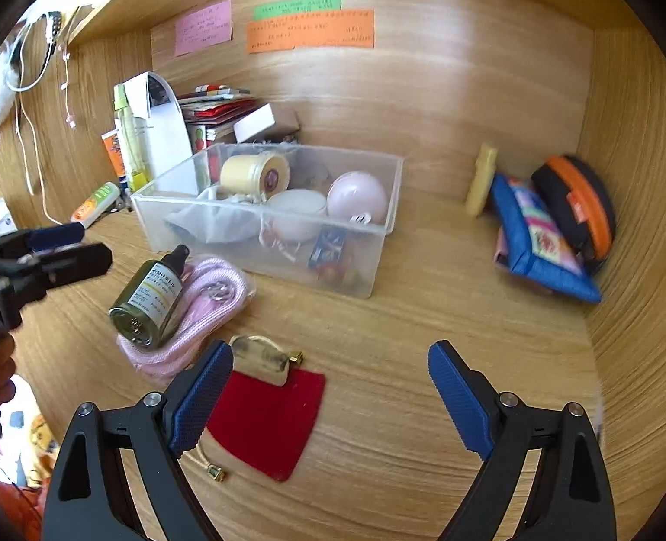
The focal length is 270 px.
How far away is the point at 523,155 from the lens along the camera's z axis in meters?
0.284

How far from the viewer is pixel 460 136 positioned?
0.311m

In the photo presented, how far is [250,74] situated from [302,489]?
0.518m

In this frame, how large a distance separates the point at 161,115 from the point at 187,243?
0.795ft

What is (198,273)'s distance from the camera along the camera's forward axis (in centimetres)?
20.7

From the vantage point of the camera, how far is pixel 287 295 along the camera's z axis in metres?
0.225

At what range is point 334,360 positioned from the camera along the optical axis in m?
0.180

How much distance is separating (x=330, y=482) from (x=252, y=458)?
0.048 metres

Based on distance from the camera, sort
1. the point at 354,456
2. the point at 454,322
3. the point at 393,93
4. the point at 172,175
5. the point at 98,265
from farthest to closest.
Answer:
the point at 393,93
the point at 172,175
the point at 454,322
the point at 354,456
the point at 98,265

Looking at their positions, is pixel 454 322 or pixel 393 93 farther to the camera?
pixel 393 93

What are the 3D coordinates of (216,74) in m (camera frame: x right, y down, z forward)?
(-0.208, -0.353, 0.351)

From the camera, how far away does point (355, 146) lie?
0.377m

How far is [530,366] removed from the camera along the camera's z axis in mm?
166

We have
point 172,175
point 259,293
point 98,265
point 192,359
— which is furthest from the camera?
point 172,175

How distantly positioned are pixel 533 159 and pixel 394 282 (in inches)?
11.46

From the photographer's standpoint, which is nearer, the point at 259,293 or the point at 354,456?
the point at 354,456

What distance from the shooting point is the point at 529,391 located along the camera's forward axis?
150mm

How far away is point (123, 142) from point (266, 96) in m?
0.253

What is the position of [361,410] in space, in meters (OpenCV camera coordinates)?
(0.019, 0.088, 0.153)

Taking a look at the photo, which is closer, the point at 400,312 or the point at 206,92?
the point at 400,312

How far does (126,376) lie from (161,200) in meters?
0.157

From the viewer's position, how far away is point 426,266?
25.4cm

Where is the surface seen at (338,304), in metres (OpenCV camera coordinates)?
(0.005, 0.028, 0.219)
